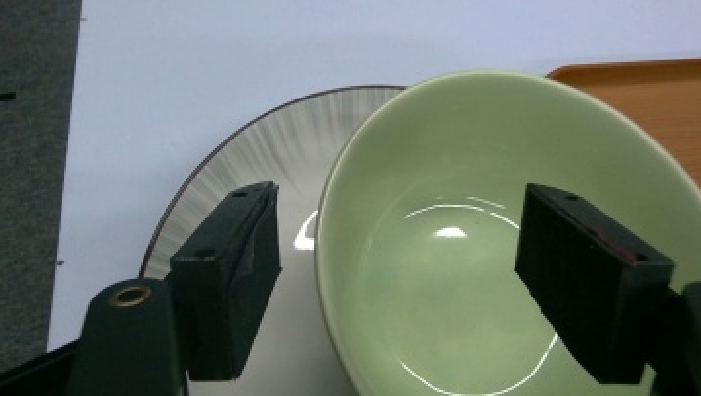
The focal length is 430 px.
Prompt: How far back from the lens is the ribbed plate at (248,166)? Tell me briefly.
Response: 6.5 inches, roughly.

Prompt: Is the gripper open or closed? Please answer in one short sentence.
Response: The gripper is open.

Prompt: For this photo, is pixel (153,65) or the green bowl at (493,281) closer to the camera? Answer in a sentence.
Response: The green bowl at (493,281) is closer to the camera.

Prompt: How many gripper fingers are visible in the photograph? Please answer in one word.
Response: Two

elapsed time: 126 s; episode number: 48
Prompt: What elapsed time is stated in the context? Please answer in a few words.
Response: 126 seconds

Prompt: What's the distance to pixel (577,246) from the camera position? Answer in a sentence.
Response: The camera is 3.2 inches from pixel (577,246).

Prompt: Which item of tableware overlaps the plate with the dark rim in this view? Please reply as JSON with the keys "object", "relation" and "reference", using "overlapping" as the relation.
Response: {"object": "green bowl", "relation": "overlapping", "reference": "plate with the dark rim"}

